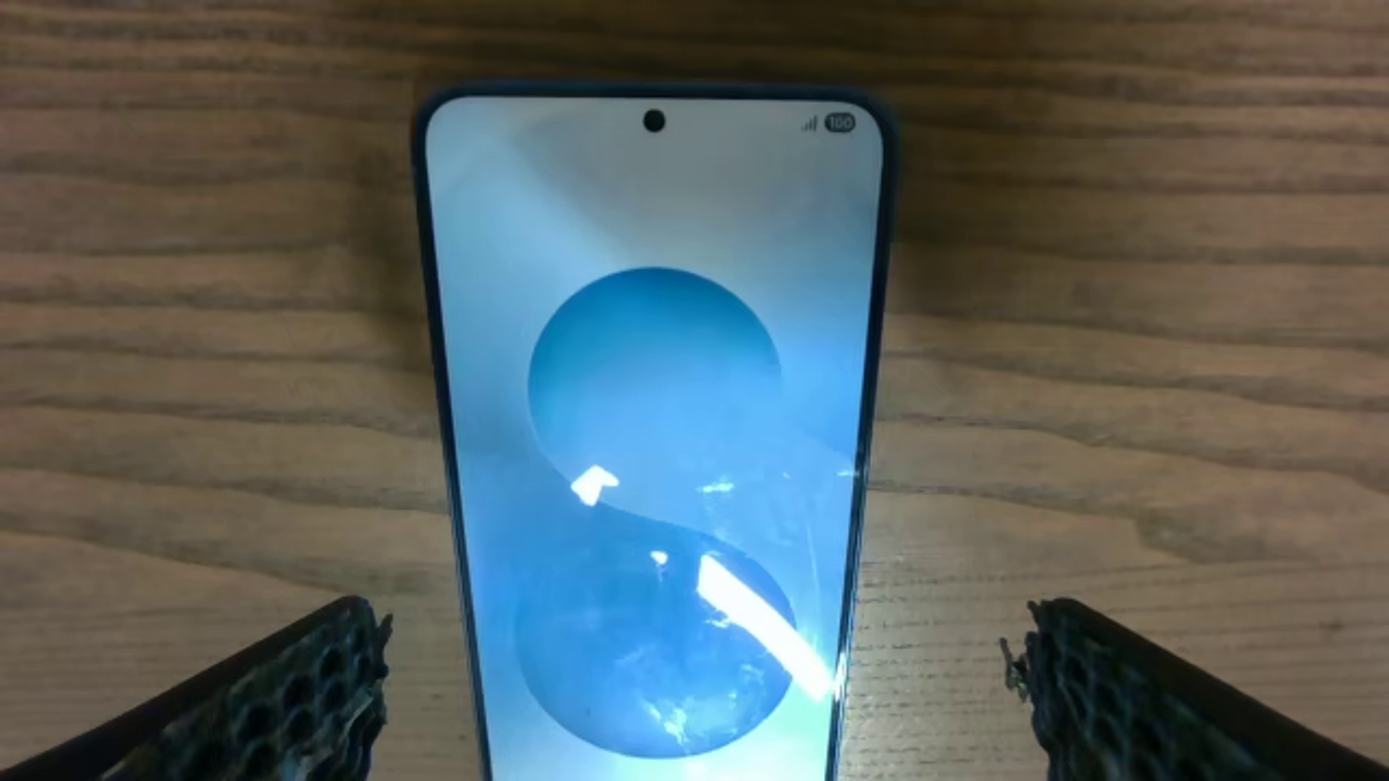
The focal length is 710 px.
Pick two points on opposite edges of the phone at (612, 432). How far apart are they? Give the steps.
Actual size: about 7.4 cm
Edges: (443, 432), (869, 432)
Apparent size = 869 - 443 = 426 px
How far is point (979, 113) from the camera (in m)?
0.116
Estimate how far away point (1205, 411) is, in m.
0.134
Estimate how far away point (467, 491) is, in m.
0.127
